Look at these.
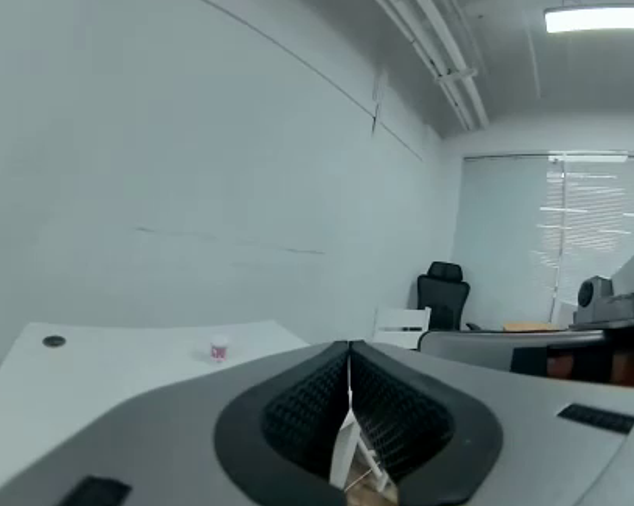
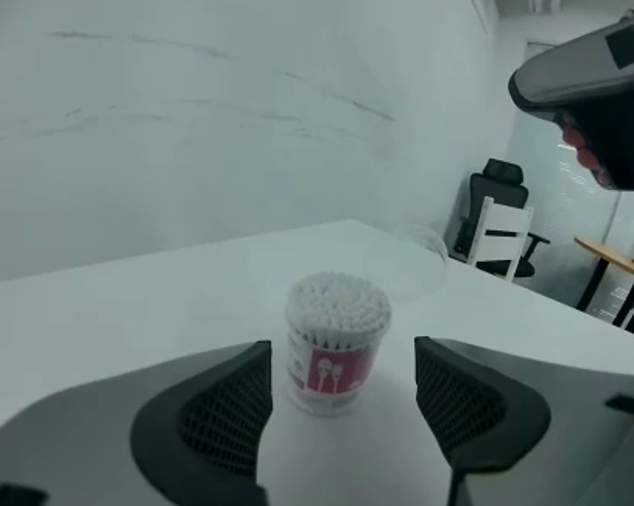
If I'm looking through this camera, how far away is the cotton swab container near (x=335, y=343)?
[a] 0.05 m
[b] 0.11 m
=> [b]
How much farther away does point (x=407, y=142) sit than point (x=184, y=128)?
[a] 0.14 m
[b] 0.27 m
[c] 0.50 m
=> [c]
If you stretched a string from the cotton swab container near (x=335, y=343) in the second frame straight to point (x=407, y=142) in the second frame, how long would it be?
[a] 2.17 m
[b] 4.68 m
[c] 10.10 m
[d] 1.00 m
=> [d]
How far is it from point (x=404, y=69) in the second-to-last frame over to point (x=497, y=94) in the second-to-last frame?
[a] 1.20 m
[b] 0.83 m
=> [a]
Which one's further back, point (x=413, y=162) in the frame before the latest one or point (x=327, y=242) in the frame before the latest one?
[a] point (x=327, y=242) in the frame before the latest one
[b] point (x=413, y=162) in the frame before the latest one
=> [b]
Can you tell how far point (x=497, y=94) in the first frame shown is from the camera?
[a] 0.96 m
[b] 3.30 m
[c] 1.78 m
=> [c]
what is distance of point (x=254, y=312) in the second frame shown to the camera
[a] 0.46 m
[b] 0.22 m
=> [b]
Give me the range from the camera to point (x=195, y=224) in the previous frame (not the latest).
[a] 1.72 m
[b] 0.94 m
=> [b]
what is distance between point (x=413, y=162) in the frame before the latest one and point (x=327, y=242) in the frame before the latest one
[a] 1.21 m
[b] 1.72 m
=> [a]
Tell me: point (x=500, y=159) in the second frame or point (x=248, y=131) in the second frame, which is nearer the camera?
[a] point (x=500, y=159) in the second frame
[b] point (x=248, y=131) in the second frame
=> [b]
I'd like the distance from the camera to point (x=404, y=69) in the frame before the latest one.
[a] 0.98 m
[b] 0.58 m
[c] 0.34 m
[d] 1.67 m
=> [d]
